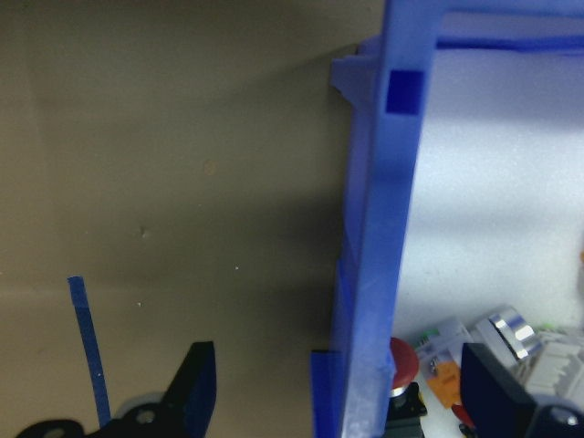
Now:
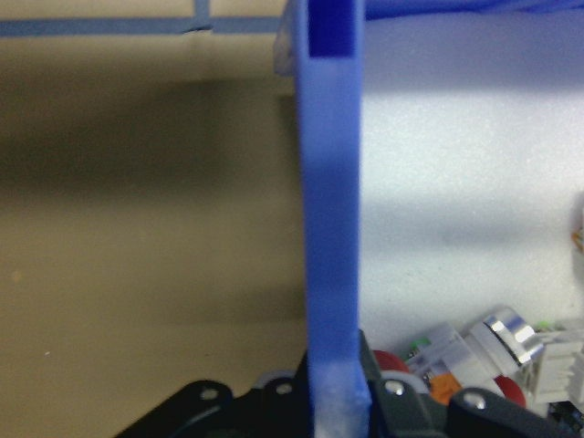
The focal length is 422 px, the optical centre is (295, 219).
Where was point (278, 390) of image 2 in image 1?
on the gripper
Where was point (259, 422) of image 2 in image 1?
on the gripper
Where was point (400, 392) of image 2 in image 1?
on the gripper
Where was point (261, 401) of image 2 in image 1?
on the gripper
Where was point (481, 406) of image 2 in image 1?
on the gripper
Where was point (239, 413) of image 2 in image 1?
on the gripper
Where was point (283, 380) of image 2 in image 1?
on the gripper
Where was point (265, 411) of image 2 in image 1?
on the gripper
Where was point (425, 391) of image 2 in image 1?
on the gripper
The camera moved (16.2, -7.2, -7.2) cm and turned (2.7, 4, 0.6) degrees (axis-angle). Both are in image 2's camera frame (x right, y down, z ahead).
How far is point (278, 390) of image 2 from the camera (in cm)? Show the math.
Match in image 1: it moves with the camera, so can't triangulate
Estimated depth ≈ 10.9 cm
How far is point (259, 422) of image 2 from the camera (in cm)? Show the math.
Match in image 1: it moves with the camera, so can't triangulate
Estimated depth ≈ 9.9 cm
